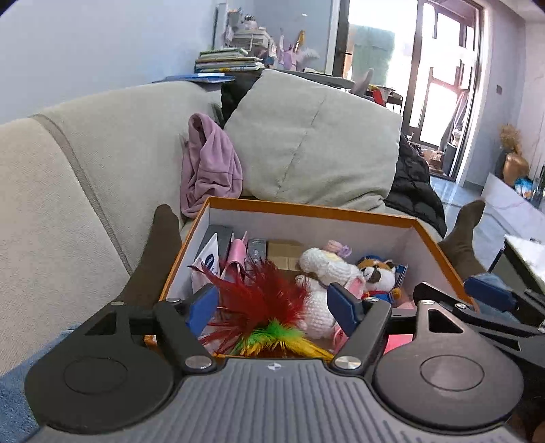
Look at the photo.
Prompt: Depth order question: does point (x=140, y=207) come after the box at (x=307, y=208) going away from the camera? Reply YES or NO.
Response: YES.

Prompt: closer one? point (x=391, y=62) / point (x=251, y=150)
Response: Point (x=251, y=150).

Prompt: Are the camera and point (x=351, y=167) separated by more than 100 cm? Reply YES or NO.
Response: NO.

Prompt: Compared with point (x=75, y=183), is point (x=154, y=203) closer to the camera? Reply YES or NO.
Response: NO.

